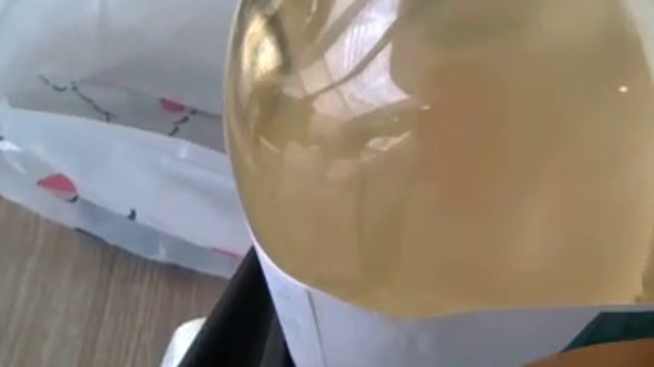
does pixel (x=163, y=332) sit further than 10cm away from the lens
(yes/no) yes
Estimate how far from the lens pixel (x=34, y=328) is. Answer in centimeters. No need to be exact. From where the picture was taken, pixel (x=34, y=328) is about 23cm away.
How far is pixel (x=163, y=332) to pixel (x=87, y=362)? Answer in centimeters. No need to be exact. The distance separating pixel (x=163, y=332) and pixel (x=87, y=362) is roughly 3cm.
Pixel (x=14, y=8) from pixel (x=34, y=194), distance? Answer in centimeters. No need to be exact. Measured point to point, pixel (x=14, y=8) and pixel (x=34, y=194) are 7cm apart.
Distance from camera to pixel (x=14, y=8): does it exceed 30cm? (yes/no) no
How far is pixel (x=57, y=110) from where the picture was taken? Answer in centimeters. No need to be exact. The z-distance from the camera to pixel (x=57, y=110) is 22cm.
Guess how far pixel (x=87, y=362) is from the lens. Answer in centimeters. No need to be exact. Pixel (x=87, y=362) has a depth from the camera of 23cm.
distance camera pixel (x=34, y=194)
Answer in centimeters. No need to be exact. The camera depth at pixel (x=34, y=194) is 26cm.
